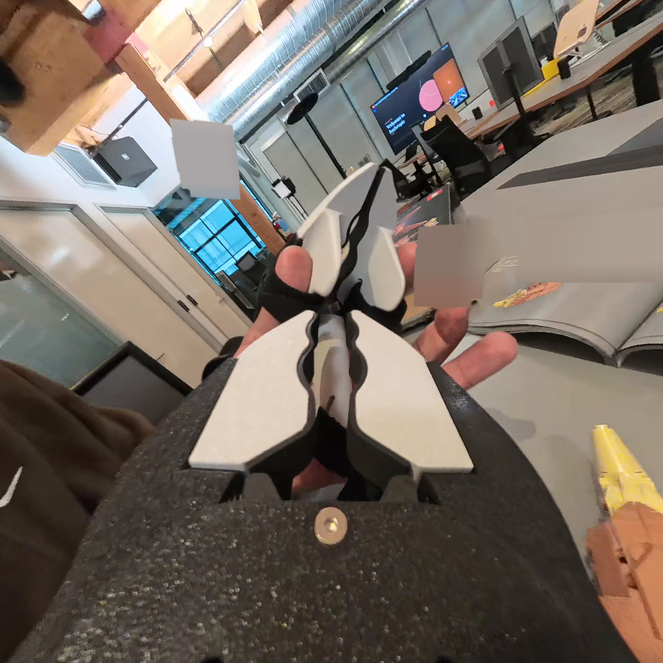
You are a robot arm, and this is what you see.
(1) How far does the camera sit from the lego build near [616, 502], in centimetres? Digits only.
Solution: 10.6
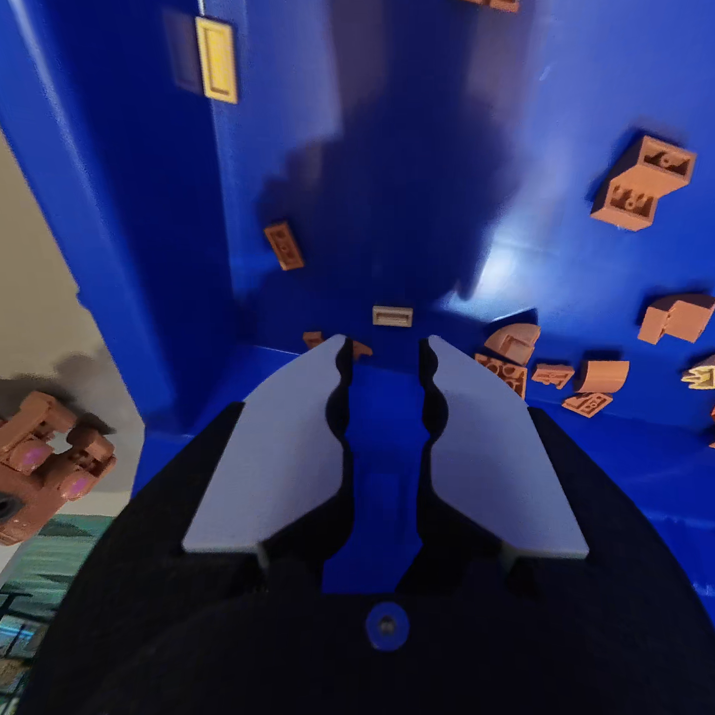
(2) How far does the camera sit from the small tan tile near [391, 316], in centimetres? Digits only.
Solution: 15.2
